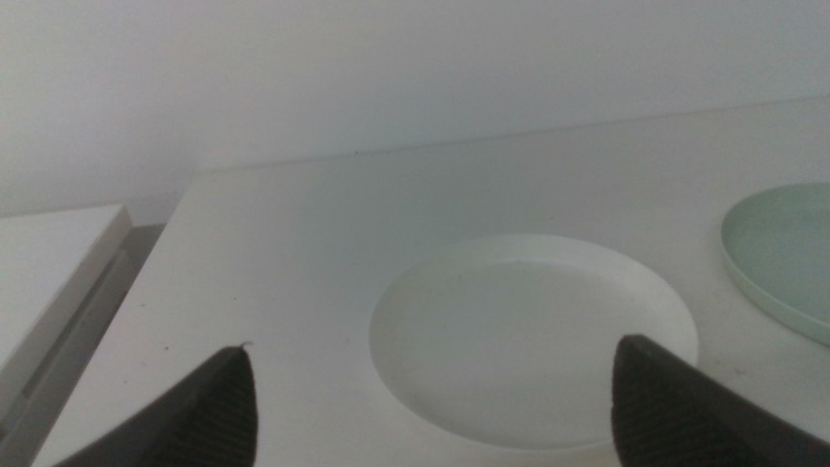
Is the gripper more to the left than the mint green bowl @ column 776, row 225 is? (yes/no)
yes
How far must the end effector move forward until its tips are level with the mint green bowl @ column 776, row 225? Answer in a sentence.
The approach depth from the fingertips to the mint green bowl @ column 776, row 225 is about 292 mm.
